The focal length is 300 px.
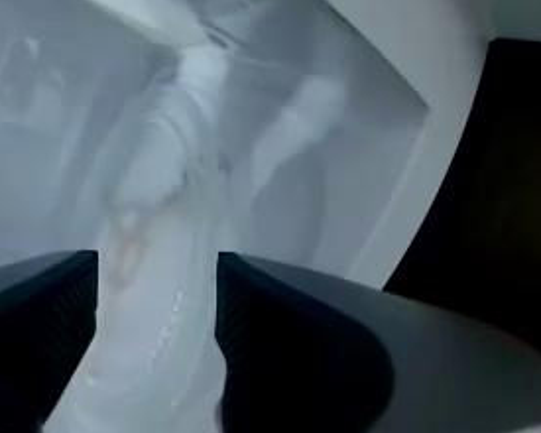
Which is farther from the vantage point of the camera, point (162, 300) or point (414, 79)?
point (162, 300)

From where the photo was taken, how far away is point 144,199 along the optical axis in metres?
0.203

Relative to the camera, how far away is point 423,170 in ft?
0.301

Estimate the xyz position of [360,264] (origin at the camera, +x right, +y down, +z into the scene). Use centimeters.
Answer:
(2.8, 1.5, 10.0)

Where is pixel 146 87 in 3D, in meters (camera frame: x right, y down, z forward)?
(-0.109, -0.115, 0.237)

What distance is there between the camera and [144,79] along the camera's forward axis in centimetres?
24.2

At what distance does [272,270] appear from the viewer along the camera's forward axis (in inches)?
3.57

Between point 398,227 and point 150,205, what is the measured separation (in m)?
0.157

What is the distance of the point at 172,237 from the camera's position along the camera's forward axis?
187mm

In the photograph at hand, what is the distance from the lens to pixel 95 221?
25.0 cm

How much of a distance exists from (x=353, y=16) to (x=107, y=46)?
0.255 meters

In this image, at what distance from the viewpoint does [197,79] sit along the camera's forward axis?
182mm

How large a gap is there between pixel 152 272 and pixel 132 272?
2.1 centimetres

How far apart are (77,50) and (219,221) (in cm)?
20.8

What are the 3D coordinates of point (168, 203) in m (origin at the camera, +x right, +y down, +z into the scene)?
(-0.065, -0.006, 0.189)

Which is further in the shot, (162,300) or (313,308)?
(162,300)

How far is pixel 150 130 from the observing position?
0.698ft

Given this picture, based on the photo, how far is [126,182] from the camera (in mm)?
224

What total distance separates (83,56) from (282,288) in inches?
10.39

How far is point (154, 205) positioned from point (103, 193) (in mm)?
89
